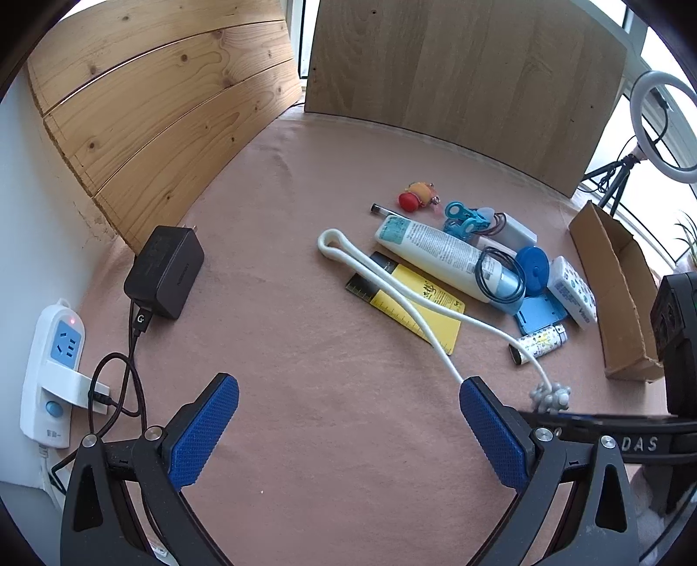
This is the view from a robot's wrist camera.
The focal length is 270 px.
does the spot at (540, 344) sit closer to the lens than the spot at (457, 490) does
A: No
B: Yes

A

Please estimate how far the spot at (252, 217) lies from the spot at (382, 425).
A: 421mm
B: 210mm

B

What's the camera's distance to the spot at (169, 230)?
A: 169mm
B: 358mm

A

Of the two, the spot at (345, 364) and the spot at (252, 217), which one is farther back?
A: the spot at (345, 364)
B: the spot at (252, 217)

B

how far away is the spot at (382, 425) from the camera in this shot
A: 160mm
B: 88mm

A

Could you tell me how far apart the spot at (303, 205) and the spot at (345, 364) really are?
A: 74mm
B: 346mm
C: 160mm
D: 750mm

C

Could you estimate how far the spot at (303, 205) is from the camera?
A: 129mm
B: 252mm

B

